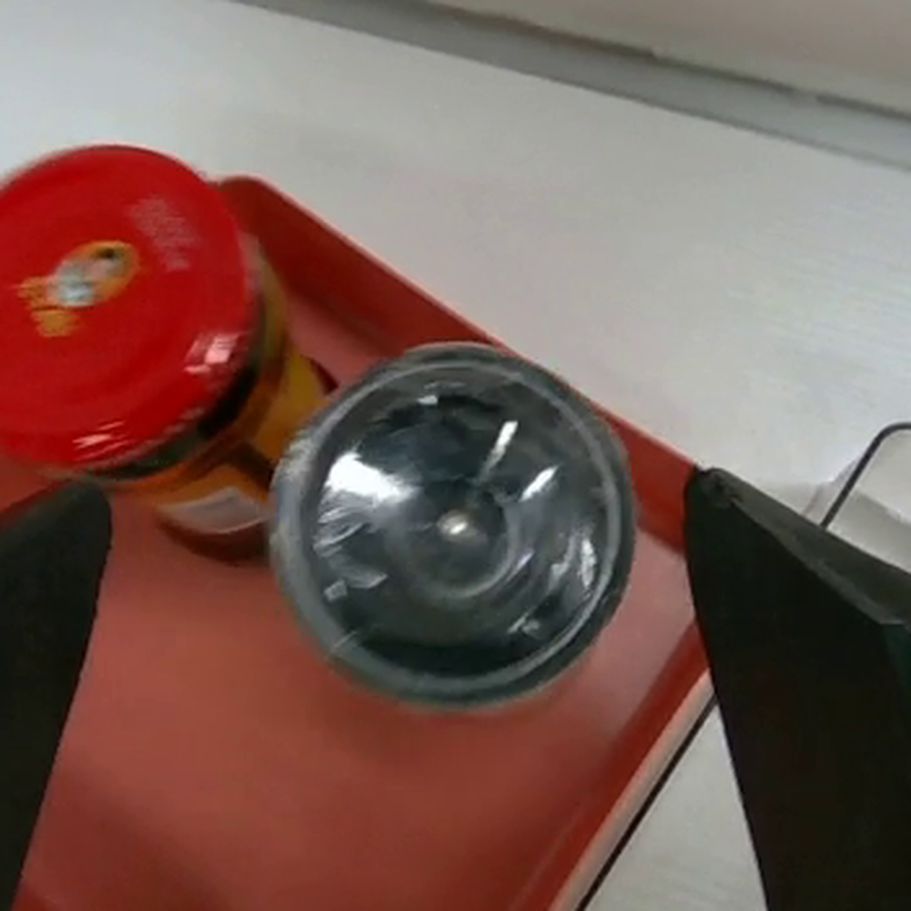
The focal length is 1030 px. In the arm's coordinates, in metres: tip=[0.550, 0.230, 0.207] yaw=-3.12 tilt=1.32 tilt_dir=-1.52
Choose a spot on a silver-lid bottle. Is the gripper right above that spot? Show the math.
Silver-lid bottle: at (451, 526)
Going straight down, the gripper lands at: (415, 547)
Gap right in the picture ≈ 0.006 m
Gap up in the picture ≈ 0.004 m
Picture right, in the arm's axes = (cos(yaw), sin(yaw)) = (cos(-3.12), sin(-3.12)) = (-1.000, -0.022)
Picture up, in the arm's axes = (-sin(yaw), cos(yaw)) = (0.022, -1.000)
Move = gap right × picture right + gap up × picture up = 0.006 × (-1.000, -0.022) + 0.004 × (0.022, -1.000) = (-0.006, -0.004) m
Goal = tip + move = (0.550, 0.230) + (-0.006, -0.004) = (0.544, 0.226) m
Distance to move = √((-0.006)² + (-0.004)²) = 0.007 m
Lined up (within 0.02 m)? 0.007 < 0.02, so yes
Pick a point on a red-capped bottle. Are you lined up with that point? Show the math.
Red-capped bottle: at (89, 311)
Going straight down, the gripper lands at: (415, 547)
Gap right in the picture ≈ -0.060 m
Gap up in the picture ≈ 0.044 m
Picture right, in the arm's axes = (cos(yaw), sin(yaw)) = (cos(-3.12), sin(-3.12)) = (-1.000, -0.022)
Picture up, in the arm's axes = (-sin(yaw), cos(yaw)) = (0.022, -1.000)
Move = gap right × picture right + gap up × picture up = -0.060 × (-1.000, -0.022) + 0.044 × (0.022, -1.000) = (0.061, -0.043) m
Goal = tip + move = (0.550, 0.230) + (0.061, -0.043) = (0.611, 0.187) m
Distance to move = √(0.061² + (-0.043)²) = 0.075 m
Lined up (within 0.02 m)? 0.075 ≥ 0.02, so no
